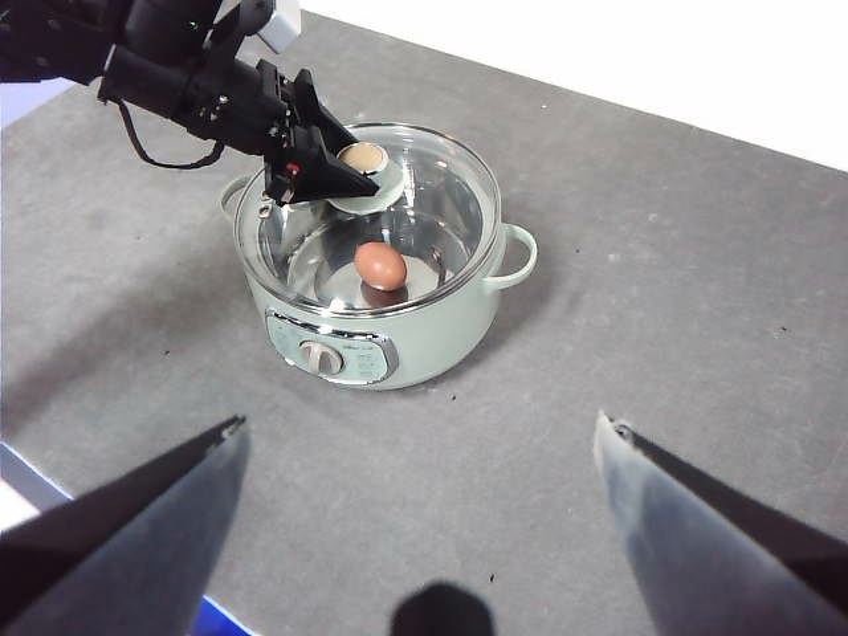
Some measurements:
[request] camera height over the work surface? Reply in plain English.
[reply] The lens's height over the work surface is 51.4 centimeters.
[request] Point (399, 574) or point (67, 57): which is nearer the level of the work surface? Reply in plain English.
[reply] Of point (399, 574) and point (67, 57), point (399, 574) is lower.
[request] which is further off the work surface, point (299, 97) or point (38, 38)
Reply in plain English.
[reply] Of point (299, 97) and point (38, 38), point (38, 38) is higher.
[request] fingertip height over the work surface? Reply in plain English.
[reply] The tool tip's height over the work surface is 39.0 centimeters.
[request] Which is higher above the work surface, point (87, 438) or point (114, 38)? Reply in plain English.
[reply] The one that's higher is point (114, 38).
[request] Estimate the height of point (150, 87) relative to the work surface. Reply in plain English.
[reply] Measured up from the work surface, point (150, 87) is at 28.4 centimeters.
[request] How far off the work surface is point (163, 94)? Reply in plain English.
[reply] Relative to the work surface, the height of point (163, 94) is 27.8 centimeters.
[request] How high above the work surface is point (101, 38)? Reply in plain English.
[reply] Point (101, 38) is 31.8 centimeters above the work surface.
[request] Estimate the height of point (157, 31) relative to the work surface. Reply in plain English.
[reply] Point (157, 31) is 31.7 centimeters above the work surface.
